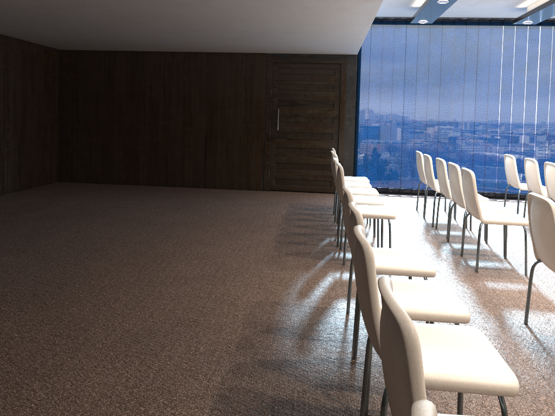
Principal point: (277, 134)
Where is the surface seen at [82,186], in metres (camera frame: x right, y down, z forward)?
(-3.49, 0.92, 8.48)

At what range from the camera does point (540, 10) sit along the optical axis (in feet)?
21.7

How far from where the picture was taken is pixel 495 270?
4285 millimetres

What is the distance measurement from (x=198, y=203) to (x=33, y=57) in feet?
12.7

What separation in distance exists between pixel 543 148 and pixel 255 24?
18.6 feet

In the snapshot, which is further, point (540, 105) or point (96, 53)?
point (96, 53)

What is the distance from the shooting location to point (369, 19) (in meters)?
5.39

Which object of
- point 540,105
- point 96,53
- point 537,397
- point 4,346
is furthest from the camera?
point 96,53

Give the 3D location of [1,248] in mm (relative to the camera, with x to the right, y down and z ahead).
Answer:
(-2620, 1079, 4507)

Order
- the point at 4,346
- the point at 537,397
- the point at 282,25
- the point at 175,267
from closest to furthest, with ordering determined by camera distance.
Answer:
the point at 537,397 < the point at 4,346 < the point at 175,267 < the point at 282,25

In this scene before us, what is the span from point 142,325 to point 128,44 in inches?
231

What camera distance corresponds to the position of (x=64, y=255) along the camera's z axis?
434 cm

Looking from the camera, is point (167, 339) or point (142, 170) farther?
point (142, 170)

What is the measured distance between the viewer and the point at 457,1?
7160 millimetres

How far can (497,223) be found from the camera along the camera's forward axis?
420cm

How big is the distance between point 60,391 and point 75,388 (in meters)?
0.06

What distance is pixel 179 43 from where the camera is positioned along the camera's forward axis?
24.8 feet

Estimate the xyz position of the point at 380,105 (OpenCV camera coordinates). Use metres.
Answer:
(1.83, -0.52, 8.46)

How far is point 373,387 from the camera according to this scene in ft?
7.68

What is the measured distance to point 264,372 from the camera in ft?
8.01

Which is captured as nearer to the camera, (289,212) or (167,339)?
(167,339)

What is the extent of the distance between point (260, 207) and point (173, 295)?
351 centimetres

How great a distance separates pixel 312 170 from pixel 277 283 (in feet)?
15.6
